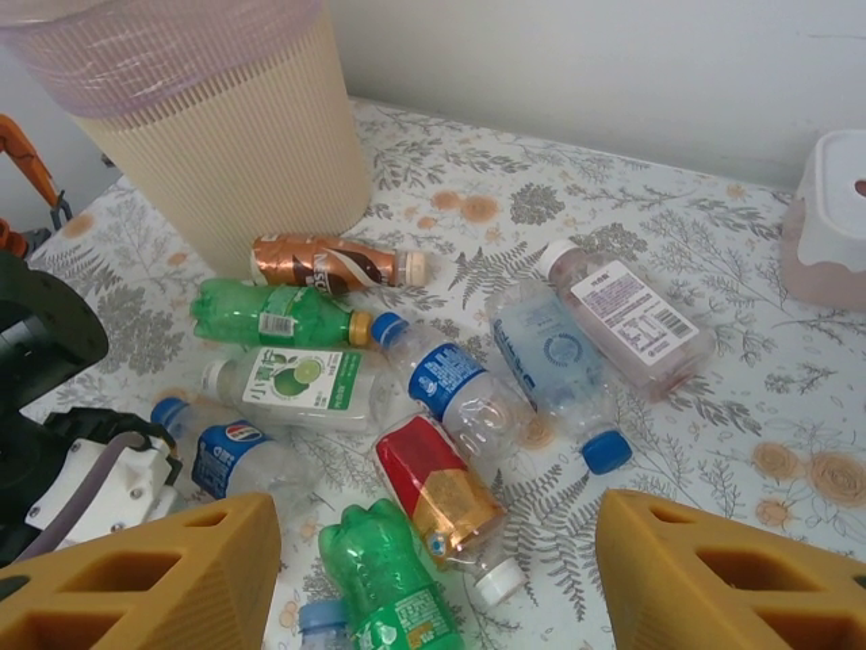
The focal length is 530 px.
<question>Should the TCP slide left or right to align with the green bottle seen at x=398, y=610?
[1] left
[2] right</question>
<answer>[1]</answer>
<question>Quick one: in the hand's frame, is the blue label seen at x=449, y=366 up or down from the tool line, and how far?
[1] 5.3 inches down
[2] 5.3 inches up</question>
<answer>[1]</answer>
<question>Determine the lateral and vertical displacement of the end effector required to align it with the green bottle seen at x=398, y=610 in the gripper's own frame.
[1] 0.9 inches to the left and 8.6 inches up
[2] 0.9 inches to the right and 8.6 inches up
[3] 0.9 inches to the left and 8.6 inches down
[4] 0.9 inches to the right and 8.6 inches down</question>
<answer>[3]</answer>
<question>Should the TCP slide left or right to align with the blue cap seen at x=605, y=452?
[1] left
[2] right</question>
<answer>[2]</answer>
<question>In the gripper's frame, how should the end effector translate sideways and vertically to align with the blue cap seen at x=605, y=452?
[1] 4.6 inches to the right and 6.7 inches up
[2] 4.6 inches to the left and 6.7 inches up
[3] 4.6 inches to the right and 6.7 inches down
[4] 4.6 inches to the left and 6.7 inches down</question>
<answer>[3]</answer>
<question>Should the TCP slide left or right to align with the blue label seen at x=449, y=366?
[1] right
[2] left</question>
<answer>[1]</answer>
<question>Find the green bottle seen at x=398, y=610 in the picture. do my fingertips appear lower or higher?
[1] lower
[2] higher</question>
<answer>[2]</answer>
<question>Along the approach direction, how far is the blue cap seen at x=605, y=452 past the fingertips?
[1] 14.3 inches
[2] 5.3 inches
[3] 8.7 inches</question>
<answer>[3]</answer>
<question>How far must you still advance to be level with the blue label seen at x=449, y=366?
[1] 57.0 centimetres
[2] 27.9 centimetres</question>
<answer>[2]</answer>
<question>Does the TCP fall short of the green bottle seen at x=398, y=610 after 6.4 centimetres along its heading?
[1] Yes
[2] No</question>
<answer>[1]</answer>
